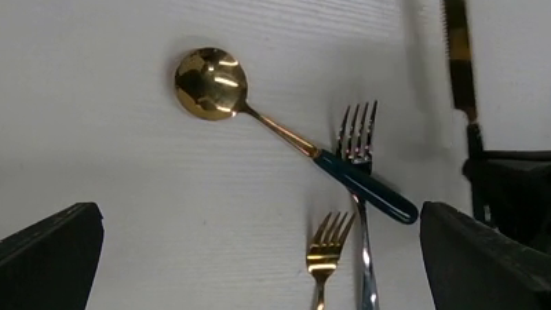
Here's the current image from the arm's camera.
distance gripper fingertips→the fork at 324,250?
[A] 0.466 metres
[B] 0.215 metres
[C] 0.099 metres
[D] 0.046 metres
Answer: [B]
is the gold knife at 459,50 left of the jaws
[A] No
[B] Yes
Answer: [A]
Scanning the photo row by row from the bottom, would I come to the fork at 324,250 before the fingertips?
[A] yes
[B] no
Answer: [A]
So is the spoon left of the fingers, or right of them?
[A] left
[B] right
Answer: [A]
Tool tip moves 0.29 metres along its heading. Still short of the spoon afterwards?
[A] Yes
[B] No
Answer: [B]
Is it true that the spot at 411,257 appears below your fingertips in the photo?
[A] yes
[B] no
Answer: [A]
